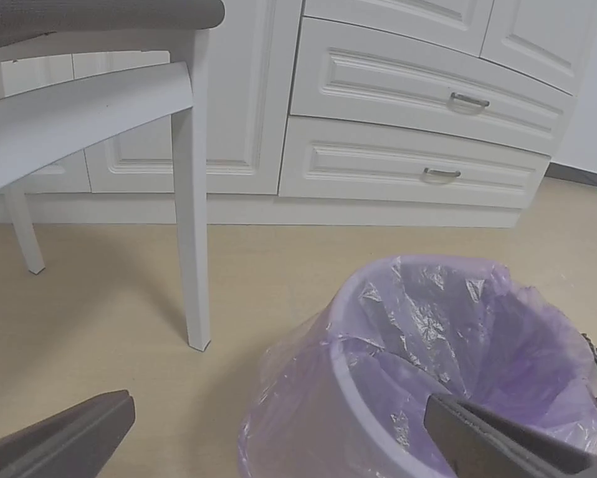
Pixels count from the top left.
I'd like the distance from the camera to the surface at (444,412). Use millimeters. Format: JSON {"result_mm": 81}
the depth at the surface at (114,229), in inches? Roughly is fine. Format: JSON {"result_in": 26}
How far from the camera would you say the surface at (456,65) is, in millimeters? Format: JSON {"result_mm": 593}
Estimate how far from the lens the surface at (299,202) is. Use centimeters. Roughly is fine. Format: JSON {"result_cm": 73}
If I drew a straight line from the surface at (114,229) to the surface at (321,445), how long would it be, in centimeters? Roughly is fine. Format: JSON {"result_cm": 64}
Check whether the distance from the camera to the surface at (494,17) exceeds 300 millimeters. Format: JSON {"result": true}
